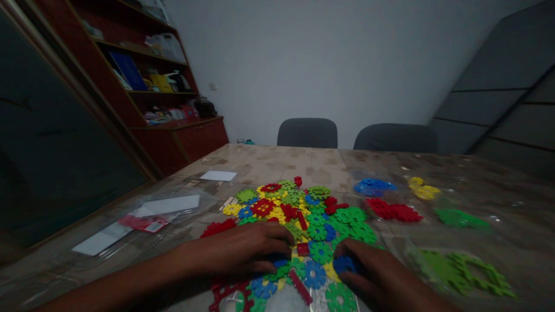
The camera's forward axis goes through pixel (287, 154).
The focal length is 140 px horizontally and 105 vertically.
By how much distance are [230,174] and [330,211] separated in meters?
0.36

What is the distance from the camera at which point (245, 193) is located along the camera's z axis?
1.302ft

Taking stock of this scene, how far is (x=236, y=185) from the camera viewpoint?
44.3 centimetres

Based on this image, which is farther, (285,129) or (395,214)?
(285,129)

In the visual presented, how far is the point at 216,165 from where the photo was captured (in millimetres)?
561

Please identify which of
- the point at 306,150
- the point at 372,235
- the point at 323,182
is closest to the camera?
the point at 372,235

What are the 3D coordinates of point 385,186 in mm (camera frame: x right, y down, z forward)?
(306, 134, 427)

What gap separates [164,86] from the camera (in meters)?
1.29

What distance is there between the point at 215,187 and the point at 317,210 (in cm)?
31.9

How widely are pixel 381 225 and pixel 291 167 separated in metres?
0.34

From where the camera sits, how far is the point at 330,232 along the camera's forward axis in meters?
0.28

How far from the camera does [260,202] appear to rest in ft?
1.16

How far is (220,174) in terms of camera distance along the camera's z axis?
1.643ft

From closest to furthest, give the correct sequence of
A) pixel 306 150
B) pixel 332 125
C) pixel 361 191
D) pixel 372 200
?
pixel 372 200, pixel 361 191, pixel 306 150, pixel 332 125

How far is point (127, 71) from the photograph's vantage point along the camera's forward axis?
3.197ft

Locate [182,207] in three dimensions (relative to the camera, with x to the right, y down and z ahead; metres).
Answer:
(-0.258, 0.174, 0.334)

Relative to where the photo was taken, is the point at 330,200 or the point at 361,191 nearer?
the point at 330,200

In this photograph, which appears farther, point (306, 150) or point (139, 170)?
point (139, 170)

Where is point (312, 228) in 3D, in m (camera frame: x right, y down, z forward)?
(0.050, 0.205, 0.282)

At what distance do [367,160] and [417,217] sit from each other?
0.34 metres

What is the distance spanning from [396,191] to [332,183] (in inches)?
7.21

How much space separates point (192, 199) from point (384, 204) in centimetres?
49.3

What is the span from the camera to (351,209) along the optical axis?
335mm
